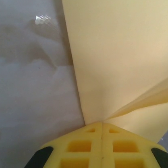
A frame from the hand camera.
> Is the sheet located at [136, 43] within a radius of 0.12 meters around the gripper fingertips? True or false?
true
